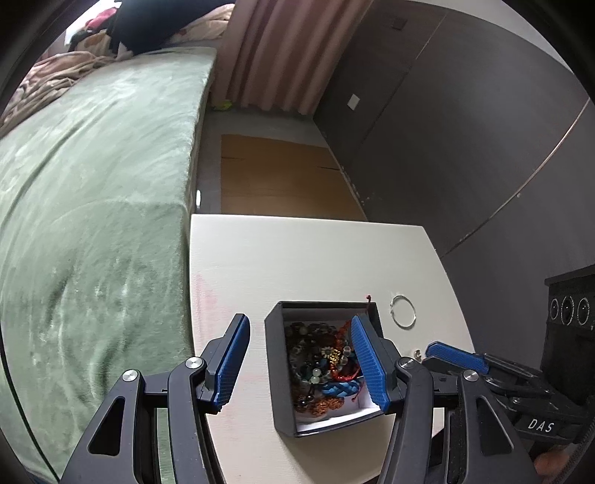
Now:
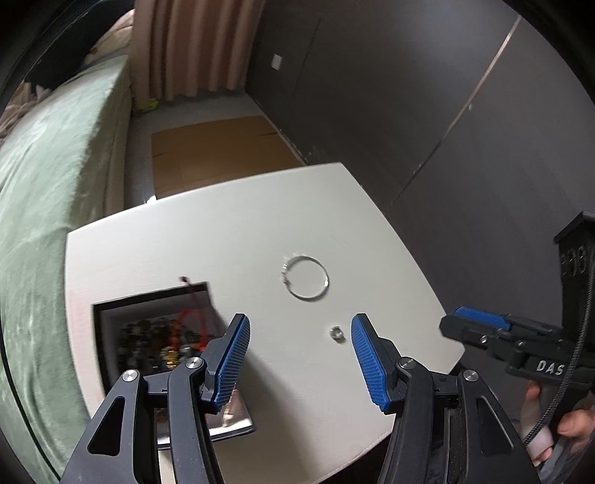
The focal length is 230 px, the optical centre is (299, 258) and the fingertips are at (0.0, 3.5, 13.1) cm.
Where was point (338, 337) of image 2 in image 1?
[418, 357]
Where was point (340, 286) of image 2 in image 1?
[421, 322]
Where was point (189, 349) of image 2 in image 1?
[350, 351]
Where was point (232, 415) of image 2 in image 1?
[357, 405]
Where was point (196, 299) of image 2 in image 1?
[362, 314]
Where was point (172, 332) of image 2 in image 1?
[337, 336]
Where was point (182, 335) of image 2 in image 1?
[344, 339]
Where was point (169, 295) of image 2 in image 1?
[347, 307]
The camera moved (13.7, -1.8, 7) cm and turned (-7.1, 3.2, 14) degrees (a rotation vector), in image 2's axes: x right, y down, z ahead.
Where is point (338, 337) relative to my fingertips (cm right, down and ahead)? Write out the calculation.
In image 1: (418, 357)
Lens distortion: too large to triangulate
Depth by eye ≈ 22.2 cm
Right of the camera ≈ 4.0 cm
Down from the camera ≈ 8.1 cm
From the fingertips = (right, down, depth) - fingertips = (4.0, 8.1, 22.2) - (0.0, 3.5, 13.1) = (4.0, 4.6, 9.1) cm
Between the fingers? no
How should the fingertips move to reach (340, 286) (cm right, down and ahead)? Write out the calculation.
In image 1: (421, 322)
Lens distortion: too large to triangulate
Depth by eye ≈ 25.2 cm
Right of the camera = (x - centre x) · depth / focal length = (340 - 299) · 25.2 / 230 = 4.5 cm
Down from the camera = (y - centre y) · depth / focal length = (286 - 258) · 25.2 / 230 = 3.1 cm
From the fingertips = (right, down, depth) - fingertips = (4.5, 3.1, 25.2) - (0.0, 3.5, 13.1) = (4.5, -0.4, 12.1) cm
Between the fingers? no
